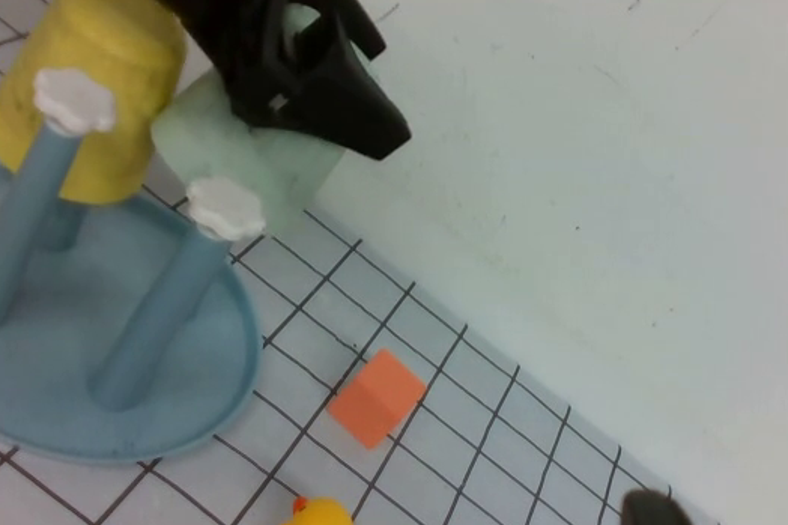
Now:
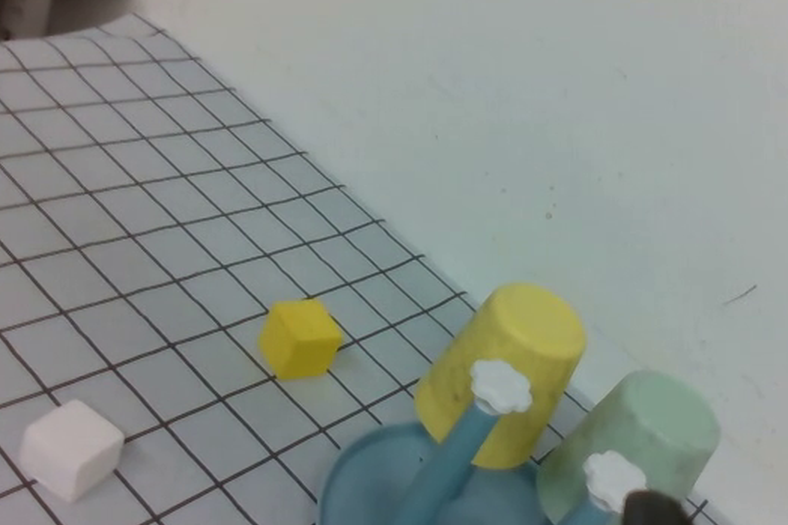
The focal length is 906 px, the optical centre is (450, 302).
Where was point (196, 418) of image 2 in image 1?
out of view
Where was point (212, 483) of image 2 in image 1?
out of view
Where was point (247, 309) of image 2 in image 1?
out of view
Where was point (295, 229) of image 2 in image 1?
out of view
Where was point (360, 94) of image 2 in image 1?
out of view
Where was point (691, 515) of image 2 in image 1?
[344, 253]
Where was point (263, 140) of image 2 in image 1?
out of view
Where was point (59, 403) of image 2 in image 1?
out of view
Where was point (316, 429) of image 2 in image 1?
out of view
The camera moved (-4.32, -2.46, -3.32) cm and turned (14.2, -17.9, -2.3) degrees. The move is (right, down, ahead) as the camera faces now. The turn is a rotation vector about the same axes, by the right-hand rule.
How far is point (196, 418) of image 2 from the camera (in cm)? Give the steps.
In image 1: out of view, so can't triangulate
Estimated depth ~ 46.4 cm
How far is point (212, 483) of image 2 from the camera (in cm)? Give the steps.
In image 1: out of view, so can't triangulate
Estimated depth ~ 44.0 cm
